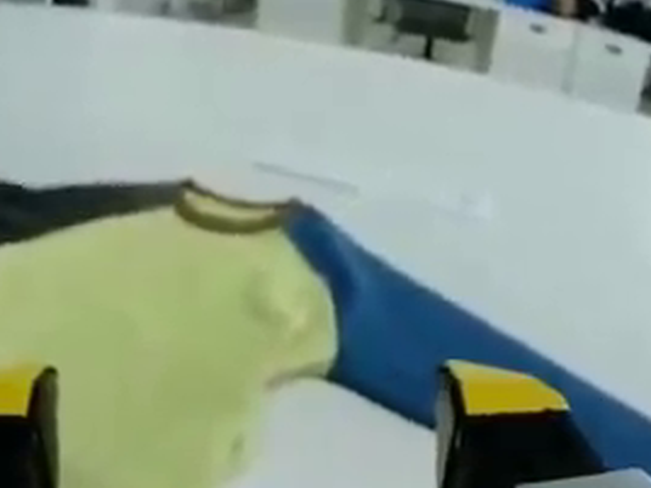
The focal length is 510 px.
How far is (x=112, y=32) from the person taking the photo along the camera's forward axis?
1.044 metres

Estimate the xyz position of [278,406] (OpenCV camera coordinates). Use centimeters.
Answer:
(-3.0, 11.4, 34.7)

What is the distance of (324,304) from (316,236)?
95 millimetres

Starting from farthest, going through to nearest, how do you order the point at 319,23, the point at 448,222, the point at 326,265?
1. the point at 319,23
2. the point at 448,222
3. the point at 326,265

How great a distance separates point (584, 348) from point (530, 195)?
0.273m

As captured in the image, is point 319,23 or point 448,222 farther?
point 319,23

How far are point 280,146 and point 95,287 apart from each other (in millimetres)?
340

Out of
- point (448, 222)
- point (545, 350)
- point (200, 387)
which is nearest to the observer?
point (200, 387)

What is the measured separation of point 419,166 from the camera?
0.667 metres

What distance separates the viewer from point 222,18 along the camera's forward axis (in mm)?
3804

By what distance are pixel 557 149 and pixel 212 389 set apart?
67.7 cm

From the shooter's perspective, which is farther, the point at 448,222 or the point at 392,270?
the point at 448,222

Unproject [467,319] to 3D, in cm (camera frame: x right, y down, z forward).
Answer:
(12.5, 6.9, 44.1)

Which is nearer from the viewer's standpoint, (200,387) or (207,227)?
(200,387)

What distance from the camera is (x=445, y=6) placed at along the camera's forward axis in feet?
10.295

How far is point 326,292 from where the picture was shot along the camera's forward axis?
44.2cm

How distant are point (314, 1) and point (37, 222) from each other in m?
2.217

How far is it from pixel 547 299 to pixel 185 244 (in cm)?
35.4

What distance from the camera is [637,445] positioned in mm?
331

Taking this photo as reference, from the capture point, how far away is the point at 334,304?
43.1cm

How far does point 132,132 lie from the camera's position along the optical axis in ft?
2.116

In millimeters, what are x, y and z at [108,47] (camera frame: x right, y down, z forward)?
(-452, -405, 951)

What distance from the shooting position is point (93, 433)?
29.3 cm
